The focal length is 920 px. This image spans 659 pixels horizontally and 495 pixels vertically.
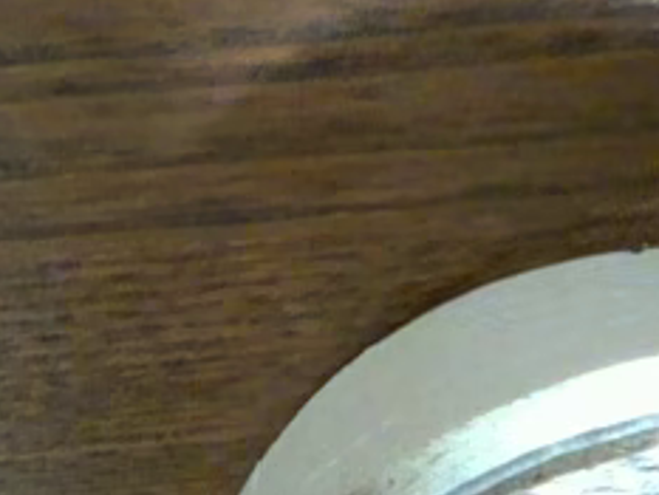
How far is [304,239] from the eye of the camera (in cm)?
8.5

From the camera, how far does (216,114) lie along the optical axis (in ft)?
0.266

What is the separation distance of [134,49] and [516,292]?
0.131 feet

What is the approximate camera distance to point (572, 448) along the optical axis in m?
0.067

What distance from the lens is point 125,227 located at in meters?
0.083

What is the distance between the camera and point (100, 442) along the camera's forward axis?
0.088m

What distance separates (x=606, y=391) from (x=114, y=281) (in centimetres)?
4.3

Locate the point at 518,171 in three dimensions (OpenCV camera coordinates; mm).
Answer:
(17, -7, 86)

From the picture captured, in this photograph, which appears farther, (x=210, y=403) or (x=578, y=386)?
(x=210, y=403)

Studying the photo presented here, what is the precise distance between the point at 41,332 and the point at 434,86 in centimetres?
4.2

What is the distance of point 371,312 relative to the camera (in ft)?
0.287

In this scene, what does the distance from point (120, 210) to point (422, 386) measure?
0.101 ft

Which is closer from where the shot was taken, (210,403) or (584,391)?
(584,391)

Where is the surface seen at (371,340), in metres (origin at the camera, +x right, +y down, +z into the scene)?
(0.004, 0.009, 0.088)

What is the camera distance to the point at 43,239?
82 millimetres

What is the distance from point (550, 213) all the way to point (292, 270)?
2.4 cm

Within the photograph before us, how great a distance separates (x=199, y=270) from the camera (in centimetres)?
8.4

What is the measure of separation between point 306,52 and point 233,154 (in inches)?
0.43

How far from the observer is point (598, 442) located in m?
0.067

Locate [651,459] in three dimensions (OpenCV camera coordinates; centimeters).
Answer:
(3.2, 2.2, 9.6)
